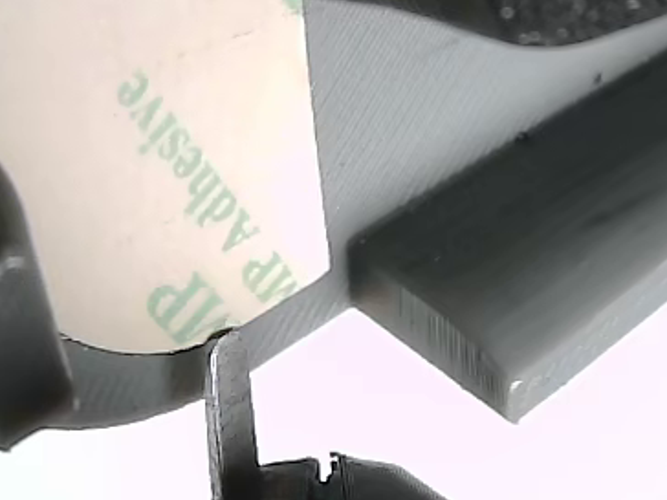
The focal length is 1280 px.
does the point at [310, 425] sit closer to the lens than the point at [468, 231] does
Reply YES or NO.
NO

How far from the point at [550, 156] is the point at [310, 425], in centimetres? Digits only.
11.1

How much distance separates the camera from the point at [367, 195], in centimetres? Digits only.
11.6

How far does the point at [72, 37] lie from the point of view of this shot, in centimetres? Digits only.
8.3

